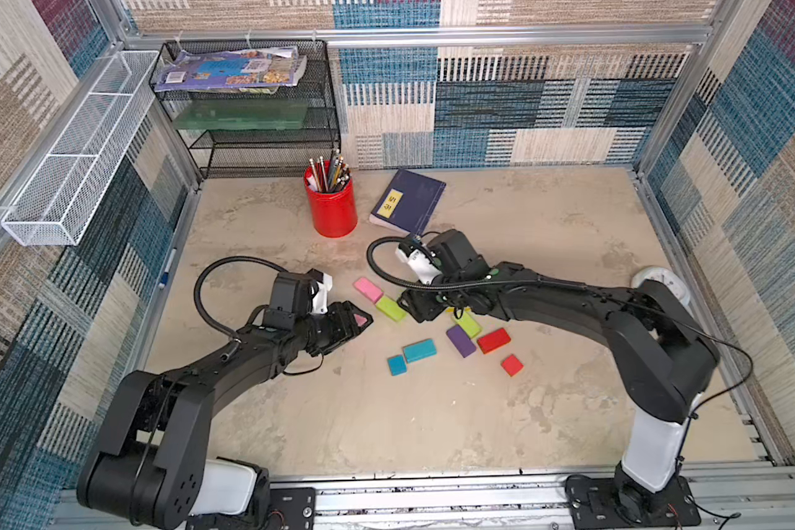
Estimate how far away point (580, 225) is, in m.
1.123
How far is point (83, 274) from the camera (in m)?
0.841
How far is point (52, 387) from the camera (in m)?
0.765
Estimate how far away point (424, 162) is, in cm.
126.4
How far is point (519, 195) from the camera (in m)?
1.197
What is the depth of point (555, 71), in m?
1.063
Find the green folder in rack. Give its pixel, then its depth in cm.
(197, 115), 101.7 cm
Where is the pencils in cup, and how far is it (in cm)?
(332, 174), 104.7 cm
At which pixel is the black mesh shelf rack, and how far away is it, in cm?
(235, 118), 95.3 cm
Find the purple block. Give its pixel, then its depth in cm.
(455, 334), 93.9 cm
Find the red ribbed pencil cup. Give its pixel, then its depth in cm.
(334, 213), 108.1 cm
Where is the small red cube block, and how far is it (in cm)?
(510, 364), 90.8 cm
